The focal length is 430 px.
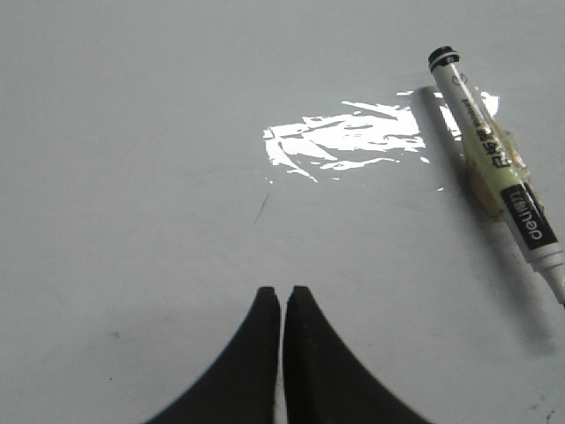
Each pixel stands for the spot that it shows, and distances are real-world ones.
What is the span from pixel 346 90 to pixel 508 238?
0.111 metres

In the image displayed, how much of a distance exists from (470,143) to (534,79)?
7.1cm

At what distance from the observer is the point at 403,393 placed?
0.184 m

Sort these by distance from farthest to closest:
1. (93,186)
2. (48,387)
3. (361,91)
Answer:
(361,91) → (93,186) → (48,387)

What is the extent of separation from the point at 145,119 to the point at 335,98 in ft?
0.334

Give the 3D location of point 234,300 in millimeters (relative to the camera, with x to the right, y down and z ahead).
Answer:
(-22, 48, 197)

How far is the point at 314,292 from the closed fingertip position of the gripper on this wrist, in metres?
0.085

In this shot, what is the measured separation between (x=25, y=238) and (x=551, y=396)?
0.243 meters

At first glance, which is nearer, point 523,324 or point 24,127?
point 523,324

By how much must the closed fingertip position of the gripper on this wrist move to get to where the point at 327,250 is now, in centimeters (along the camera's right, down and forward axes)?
(2.2, -0.6, 9.0)

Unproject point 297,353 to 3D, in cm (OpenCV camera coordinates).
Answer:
(0.3, 3.1, 8.5)

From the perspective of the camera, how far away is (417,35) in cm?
25.4

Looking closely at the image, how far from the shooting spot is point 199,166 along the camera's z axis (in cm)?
22.0

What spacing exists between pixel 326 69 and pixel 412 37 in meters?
0.056

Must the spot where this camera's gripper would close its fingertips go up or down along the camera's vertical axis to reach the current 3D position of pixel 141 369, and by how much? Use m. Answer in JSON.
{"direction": "down", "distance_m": 0.041}

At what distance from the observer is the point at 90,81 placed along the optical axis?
0.236m

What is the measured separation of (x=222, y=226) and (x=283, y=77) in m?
0.092

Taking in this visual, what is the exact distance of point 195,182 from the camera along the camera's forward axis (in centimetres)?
21.7

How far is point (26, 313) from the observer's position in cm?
19.2

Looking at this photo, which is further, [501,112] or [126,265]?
[501,112]

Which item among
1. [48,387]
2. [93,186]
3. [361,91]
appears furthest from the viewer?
[361,91]

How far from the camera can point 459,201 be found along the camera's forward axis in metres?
0.216

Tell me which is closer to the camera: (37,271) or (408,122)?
(37,271)

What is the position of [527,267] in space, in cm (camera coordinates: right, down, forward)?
(11.3, 3.4, 20.4)

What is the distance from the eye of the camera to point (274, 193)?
216 millimetres

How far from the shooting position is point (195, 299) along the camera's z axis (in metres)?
0.197

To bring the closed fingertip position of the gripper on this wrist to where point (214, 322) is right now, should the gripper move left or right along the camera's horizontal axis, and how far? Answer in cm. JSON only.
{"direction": "left", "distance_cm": 3.0}
